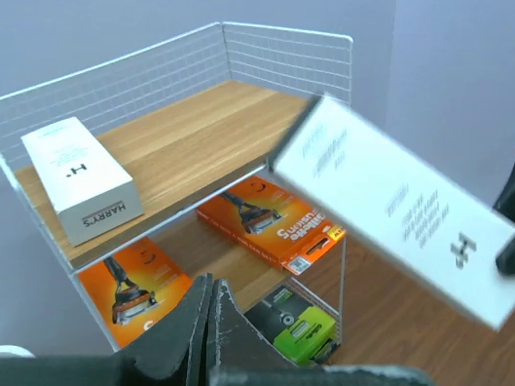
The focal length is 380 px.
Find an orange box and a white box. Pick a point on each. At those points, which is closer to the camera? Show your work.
Orange box: at (276, 225), depth ≈ 46.9 cm
White box: at (390, 201), depth ≈ 22.2 cm
Compare the depths: 22.2 < 46.9
Closer to the camera: white box
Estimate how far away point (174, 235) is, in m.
0.525
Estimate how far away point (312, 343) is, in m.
0.572
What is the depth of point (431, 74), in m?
0.764
